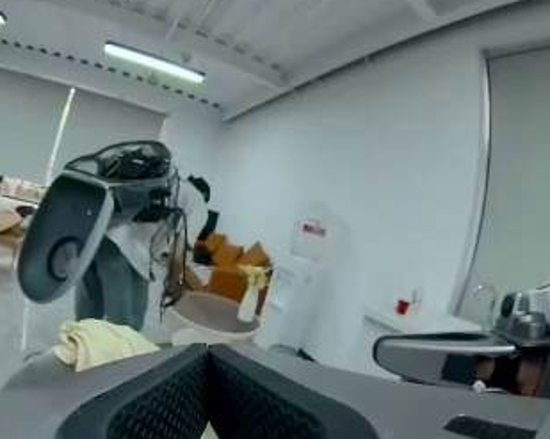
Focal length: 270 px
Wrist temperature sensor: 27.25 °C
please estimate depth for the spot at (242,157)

13 feet

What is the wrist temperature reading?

The wrist temperature sensor reads 27.25 °C.

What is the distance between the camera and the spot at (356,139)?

8 feet

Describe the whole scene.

Dark gripper parts fill the bottom of a tilted view of a bright room with white walls and a lit ceiling light. On the left, a person stands behind a grey and black device, near a pale yellow cloth and a light-coloured tub with a spray bottle. Brown boxes are piled in the background, and a red cup and a curved faucet are on the right.

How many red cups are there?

One red cup.

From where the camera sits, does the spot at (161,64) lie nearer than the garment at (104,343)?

Nope

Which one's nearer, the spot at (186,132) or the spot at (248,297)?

The spot at (248,297)

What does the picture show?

A wrist-camera view of a white-walled room with dark gripper parts in front, a yellow cloth, a spray bottle by a pale tub, and a person behind some equipment.

